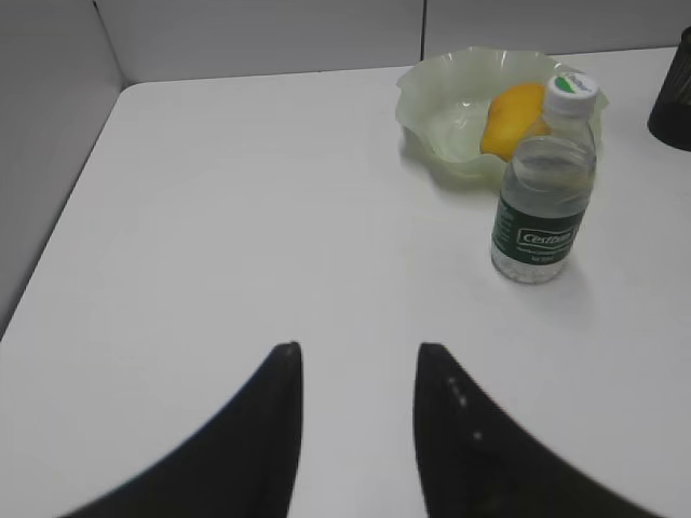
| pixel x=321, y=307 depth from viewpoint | 432 mm |
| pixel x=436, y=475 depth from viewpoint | 95 mm |
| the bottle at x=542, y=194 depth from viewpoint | 373 mm |
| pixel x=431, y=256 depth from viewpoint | 464 mm |
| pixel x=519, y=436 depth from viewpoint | 81 mm |
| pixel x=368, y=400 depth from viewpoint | 373 mm |
